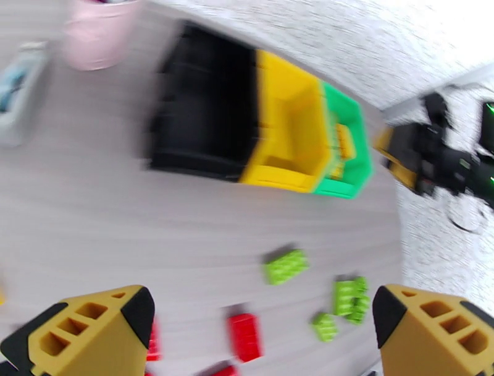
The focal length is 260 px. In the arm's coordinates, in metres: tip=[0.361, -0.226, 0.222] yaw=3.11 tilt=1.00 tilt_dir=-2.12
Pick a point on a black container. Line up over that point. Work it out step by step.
Black container: at (204, 117)
Going straight down, the gripper lands at: (136, 277)
Offset right in the picture ≈ 0.063 m
Offset up in the picture ≈ 0.211 m
Picture right, in the arm's axes = (cos(yaw), sin(yaw)) = (cos(3.11), sin(3.11)) = (-1.000, 0.032)
Picture up, in the arm's axes = (-sin(yaw), cos(yaw)) = (-0.032, -1.000)
Move = offset right * picture right + offset up * picture up = 0.063 * (-1.000, 0.032) + 0.211 * (-0.032, -1.000) = (-0.070, -0.209) m
Target = tip + move = (0.361, -0.226) + (-0.070, -0.209) = (0.291, -0.435) m
Length of the move = sqrt((-0.070)^2 + (-0.209)^2) = 0.220 m
Lined up before moving (within 0.02 m)? 0.220 >= 0.02, so no
